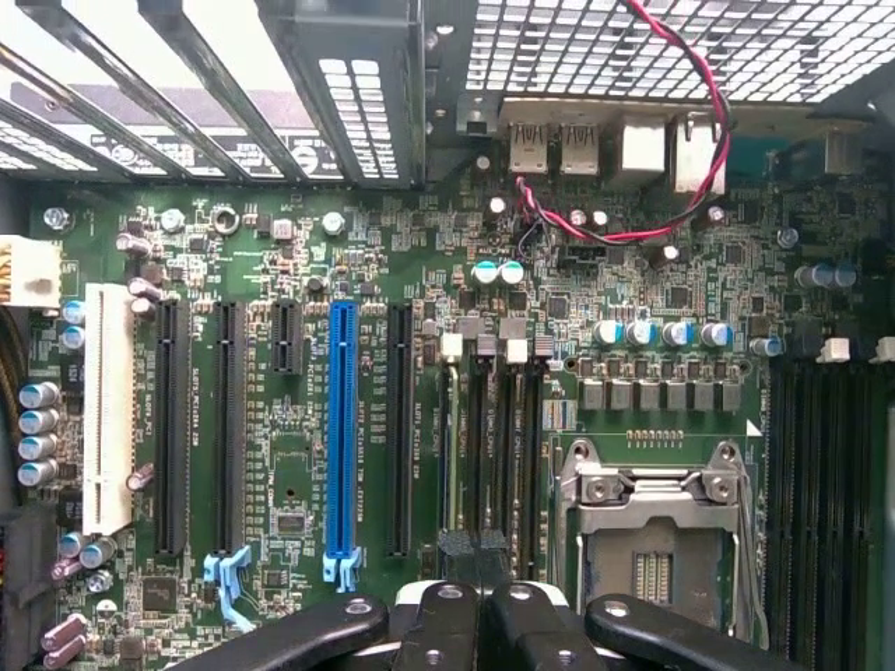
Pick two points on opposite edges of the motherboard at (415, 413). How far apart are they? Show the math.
Actual span ≈ 27.2 cm
Opposite edges: (54, 427), (772, 401)
Span in pixels = √((772 - 54)² + (427 - 401)²) = 718 px
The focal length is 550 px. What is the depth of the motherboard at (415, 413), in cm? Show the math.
Distance from the camera = focal length · actual span / span in pixels = 550 · 27.2 / 718 = 20.8 cm
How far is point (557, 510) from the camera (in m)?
0.205
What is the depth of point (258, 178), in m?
0.199
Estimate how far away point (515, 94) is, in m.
0.172
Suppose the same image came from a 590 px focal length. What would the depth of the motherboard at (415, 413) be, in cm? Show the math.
Distance from the camera = focal length · actual span / span in pixels = 590 · 27.2 / 718 = 22.4 cm
